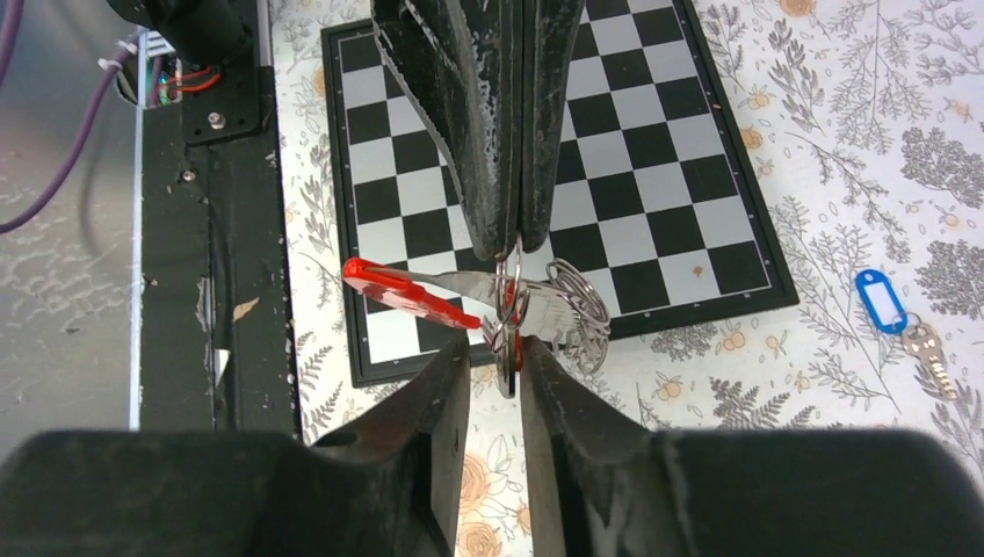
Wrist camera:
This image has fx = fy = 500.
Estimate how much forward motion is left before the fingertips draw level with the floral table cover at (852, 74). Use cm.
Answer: 31 centimetres.
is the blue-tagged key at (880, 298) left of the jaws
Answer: No.
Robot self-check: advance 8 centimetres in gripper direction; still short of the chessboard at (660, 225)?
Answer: Yes.
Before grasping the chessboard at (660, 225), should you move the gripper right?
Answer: Yes.
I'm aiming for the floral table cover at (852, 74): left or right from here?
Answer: Right.
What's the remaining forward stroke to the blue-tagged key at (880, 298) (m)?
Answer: 0.14 metres.
